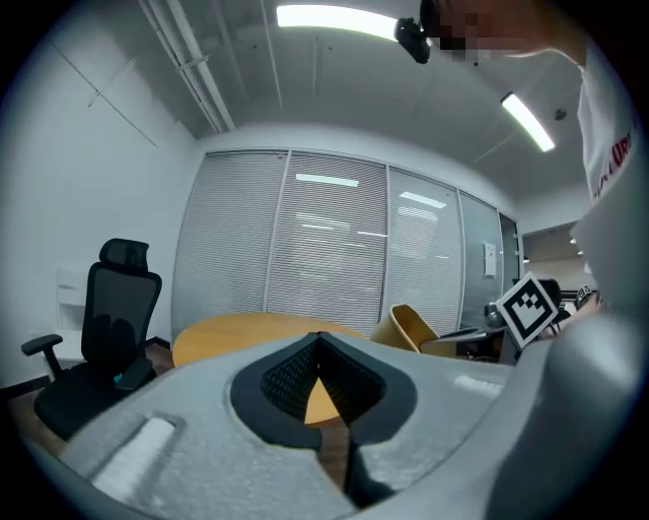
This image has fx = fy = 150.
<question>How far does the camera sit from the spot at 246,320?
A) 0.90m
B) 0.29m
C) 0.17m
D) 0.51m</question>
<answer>A</answer>
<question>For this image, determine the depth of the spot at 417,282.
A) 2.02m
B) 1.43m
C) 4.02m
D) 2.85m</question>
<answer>B</answer>
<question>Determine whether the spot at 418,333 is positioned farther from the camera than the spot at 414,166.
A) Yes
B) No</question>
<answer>B</answer>
